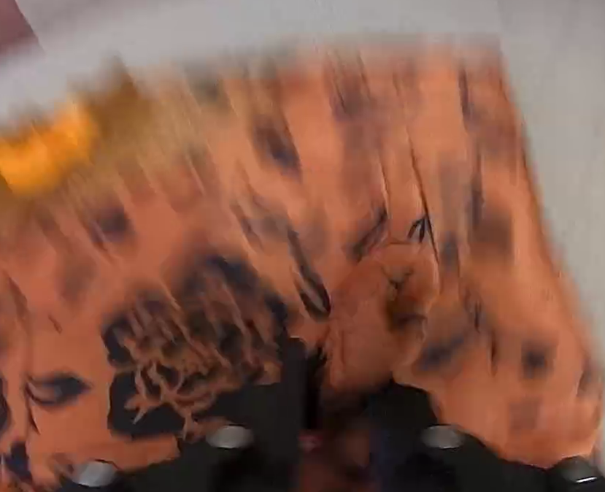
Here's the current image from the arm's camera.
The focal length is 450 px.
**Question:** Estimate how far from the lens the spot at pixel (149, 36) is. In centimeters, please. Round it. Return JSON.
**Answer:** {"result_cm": 31}

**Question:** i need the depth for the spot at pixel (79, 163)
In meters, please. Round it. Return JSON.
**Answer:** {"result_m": 0.22}

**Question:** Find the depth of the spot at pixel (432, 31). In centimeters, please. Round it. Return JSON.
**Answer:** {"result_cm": 25}

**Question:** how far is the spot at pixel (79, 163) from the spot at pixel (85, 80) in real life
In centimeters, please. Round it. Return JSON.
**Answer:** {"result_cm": 13}

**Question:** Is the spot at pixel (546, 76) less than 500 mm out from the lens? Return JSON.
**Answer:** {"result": true}

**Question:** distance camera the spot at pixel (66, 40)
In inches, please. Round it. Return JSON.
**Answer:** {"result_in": 14}

